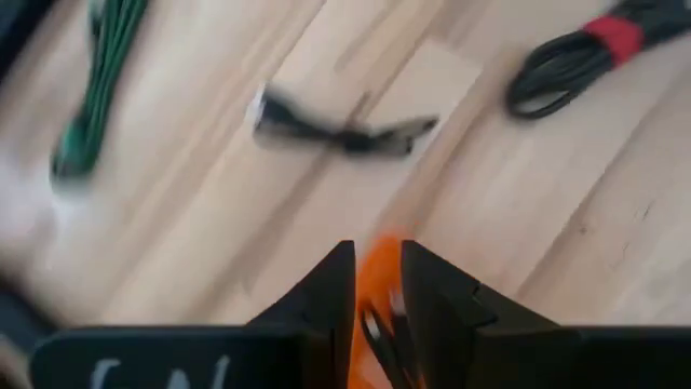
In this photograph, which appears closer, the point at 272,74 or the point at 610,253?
the point at 610,253

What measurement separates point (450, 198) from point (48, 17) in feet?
1.079

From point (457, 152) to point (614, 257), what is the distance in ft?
0.363

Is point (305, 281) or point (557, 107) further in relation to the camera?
point (557, 107)

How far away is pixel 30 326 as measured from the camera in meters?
0.242

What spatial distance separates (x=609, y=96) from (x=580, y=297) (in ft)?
0.403

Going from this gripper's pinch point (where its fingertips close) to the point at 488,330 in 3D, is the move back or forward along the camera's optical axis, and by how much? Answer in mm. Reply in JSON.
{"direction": "back", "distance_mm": 54}

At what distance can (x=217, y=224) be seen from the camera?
0.237 m

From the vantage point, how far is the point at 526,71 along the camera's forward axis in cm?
21.0

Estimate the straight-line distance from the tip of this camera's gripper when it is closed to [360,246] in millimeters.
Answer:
115

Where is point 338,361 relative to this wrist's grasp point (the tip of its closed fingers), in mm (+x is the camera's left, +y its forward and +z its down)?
(12, -39, 14)

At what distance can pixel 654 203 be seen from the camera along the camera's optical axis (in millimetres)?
204

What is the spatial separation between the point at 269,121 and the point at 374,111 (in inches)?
2.76

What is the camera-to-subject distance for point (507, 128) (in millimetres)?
218

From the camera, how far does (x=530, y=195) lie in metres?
0.213

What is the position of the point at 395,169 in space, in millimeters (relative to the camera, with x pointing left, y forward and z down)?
(-30, 225, -18)

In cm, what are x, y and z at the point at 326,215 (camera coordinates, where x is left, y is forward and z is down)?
(1.4, 22.8, 1.2)

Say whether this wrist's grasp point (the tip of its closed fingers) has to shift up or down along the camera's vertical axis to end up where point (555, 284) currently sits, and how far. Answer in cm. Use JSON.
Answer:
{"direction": "down", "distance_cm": 3.3}

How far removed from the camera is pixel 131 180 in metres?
0.248

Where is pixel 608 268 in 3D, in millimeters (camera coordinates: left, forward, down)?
(-154, 205, 42)

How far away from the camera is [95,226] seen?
24.9 centimetres

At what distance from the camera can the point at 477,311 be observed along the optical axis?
6.2cm

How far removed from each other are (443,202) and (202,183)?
162 millimetres

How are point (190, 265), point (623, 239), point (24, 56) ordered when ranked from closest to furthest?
point (623, 239) < point (190, 265) < point (24, 56)

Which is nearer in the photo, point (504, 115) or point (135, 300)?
point (504, 115)

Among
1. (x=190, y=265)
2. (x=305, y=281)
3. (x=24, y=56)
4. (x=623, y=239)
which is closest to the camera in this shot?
(x=305, y=281)

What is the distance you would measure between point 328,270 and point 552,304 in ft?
0.602
